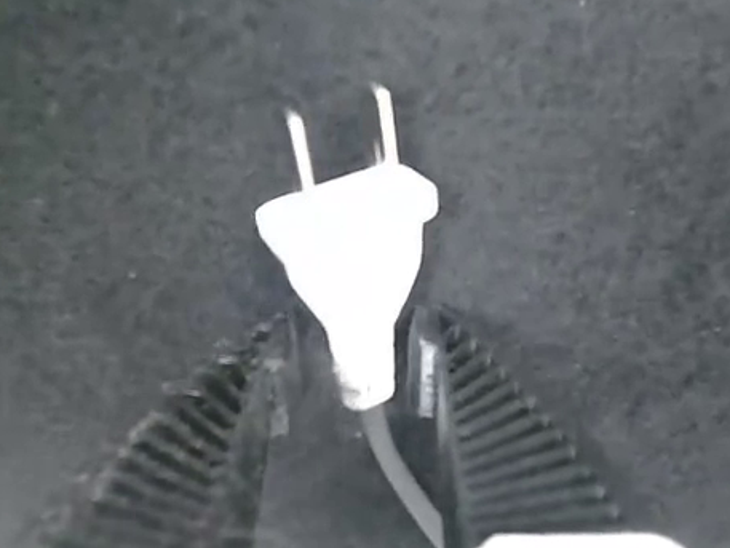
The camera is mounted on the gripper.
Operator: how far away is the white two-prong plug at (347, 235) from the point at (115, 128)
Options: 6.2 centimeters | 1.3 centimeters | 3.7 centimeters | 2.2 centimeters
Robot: 3.7 centimeters
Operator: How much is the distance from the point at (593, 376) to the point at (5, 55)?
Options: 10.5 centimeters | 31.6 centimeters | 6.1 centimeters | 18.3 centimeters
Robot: 10.5 centimeters
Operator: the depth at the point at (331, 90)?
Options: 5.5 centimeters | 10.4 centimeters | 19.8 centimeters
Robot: 10.4 centimeters
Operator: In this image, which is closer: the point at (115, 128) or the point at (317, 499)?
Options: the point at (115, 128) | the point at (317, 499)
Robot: the point at (115, 128)
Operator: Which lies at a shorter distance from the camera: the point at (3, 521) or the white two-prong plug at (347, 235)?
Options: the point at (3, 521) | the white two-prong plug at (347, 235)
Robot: the white two-prong plug at (347, 235)
